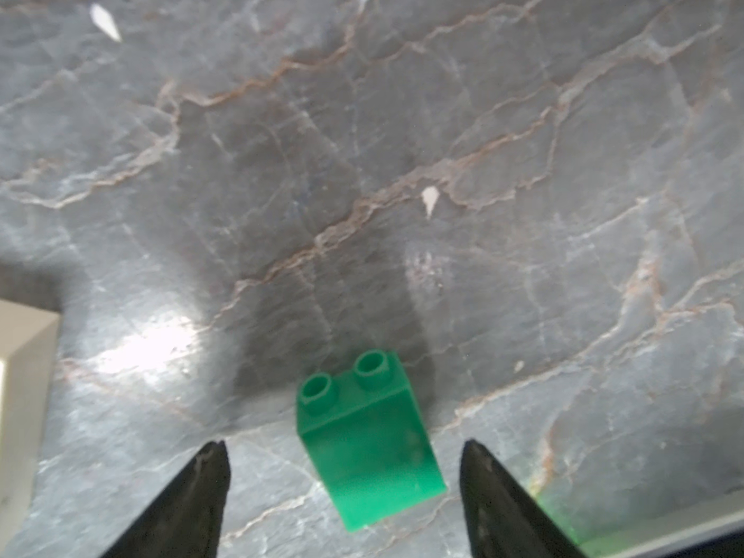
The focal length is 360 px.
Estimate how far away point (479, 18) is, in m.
0.08
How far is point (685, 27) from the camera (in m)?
0.09
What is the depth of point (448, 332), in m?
0.11
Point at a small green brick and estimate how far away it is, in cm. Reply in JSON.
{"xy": [369, 438], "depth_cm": 9.4}
